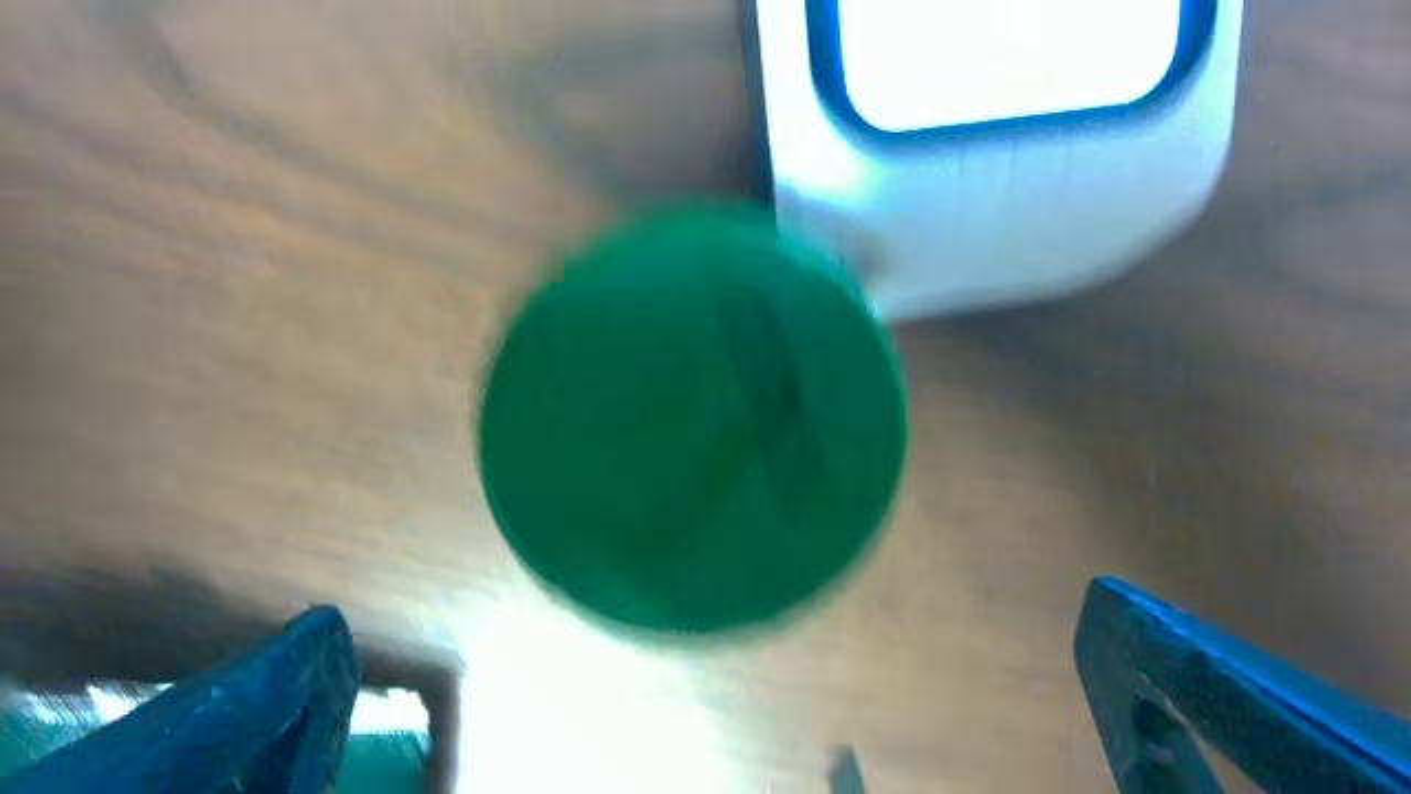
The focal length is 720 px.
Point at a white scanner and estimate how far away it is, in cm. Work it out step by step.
Location: (995, 199)
Edges: (770, 161), (1224, 161)
Apparent span = 1224 − 770 = 454 px
Real span ≈ 8.0 cm
Distance from the camera = focal length × real span / apparent span = 720 × 8.0 / 454 = 12.7 cm
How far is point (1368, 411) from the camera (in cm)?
19.2
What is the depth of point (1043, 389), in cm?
19.1
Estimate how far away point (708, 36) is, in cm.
19.3
